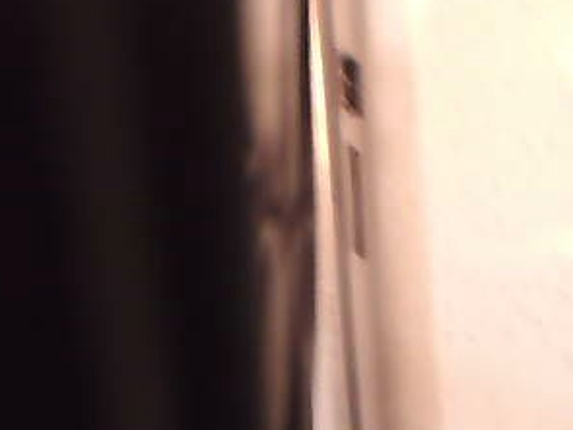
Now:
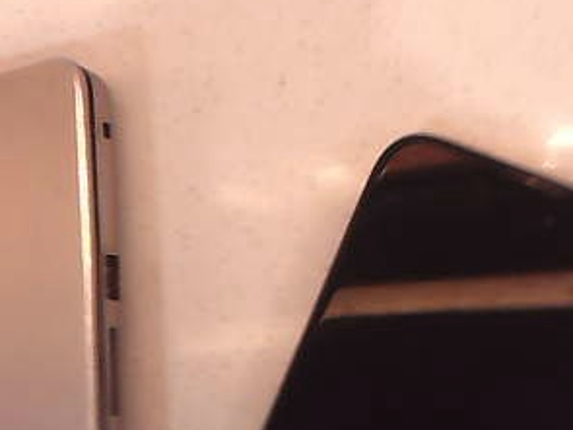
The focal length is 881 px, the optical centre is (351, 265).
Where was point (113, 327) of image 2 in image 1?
[354, 149]
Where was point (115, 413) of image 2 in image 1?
[361, 254]
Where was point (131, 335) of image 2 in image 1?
[382, 159]
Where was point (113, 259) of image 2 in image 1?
[352, 67]
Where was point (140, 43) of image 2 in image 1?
out of view
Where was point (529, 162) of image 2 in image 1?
out of view
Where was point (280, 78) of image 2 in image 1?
out of view
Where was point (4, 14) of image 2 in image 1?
out of view
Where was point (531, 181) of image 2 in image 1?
out of view
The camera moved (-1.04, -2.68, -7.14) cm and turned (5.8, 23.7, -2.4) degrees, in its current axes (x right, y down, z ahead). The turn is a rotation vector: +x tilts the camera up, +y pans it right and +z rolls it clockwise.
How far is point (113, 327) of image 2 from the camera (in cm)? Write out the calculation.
Match in image 1: (354, 149)
Lens distortion: small
With the camera's turn undone = (354, 149) rotated by (-5.8, -23.7, 2.4) degrees = (-27, 226)
Parallax in x = -27 − 113 = -140 px
Pixels from centre = -27 − 351 = -378 px
Depth = (focal length × move right − pixels from centre × move ahead) / parallax = (881 × (-1.04) − (-378) × (-7.14)) / (-140) = (-916.24 − 2698.92) / (-140) = -3615.16 / (-140) = 25.8 cm
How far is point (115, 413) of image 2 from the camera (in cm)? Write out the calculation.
Match in image 1: (361, 254)
Lens distortion: small
With the camera's turn undone = (361, 254) rotated by (-5.8, -23.7, 2.4) degrees = (-26, 340)
Parallax in x = -26 − 115 = -141 px
Pixels from centre = -26 − 351 = -377 px
Depth = (focal length × move right − pixels from centre × move ahead) / parallax = (881 × (-1.04) − (-377) × (-7.14)) / (-141) = (-916.24 − 2691.78) / (-141) = -3608.02 / (-141) = 25.6 cm
